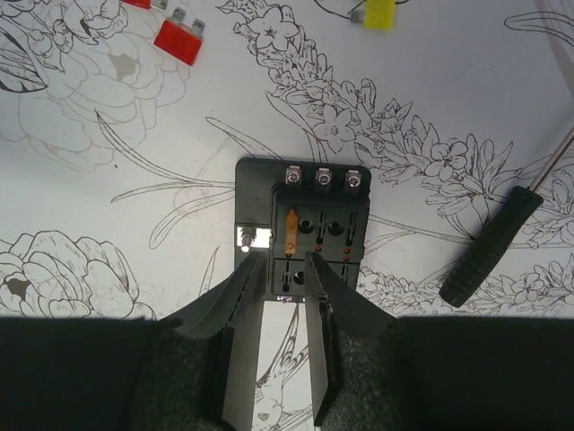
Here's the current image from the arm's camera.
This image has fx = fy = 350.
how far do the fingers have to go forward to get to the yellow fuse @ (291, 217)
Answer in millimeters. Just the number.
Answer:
32
